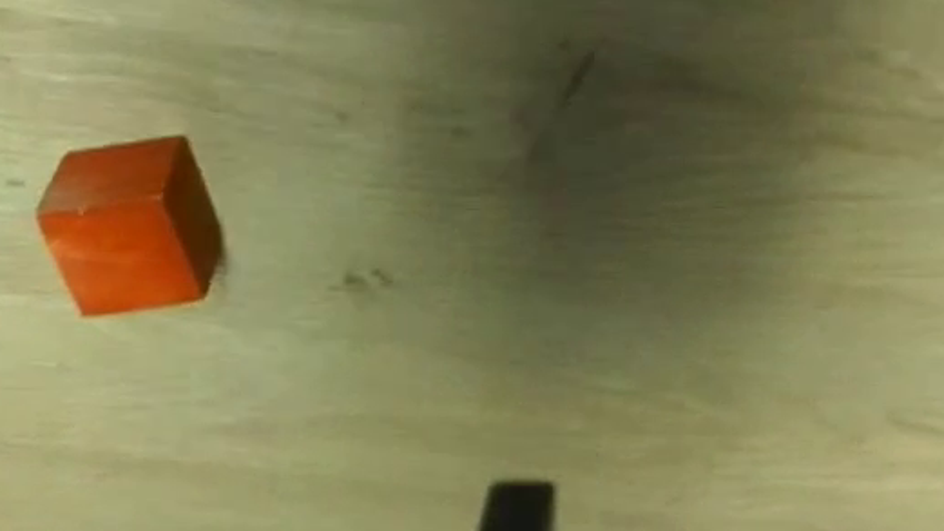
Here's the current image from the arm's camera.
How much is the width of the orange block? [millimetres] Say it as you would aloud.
fifty-two millimetres
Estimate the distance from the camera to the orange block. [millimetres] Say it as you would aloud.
three hundred ninety-two millimetres
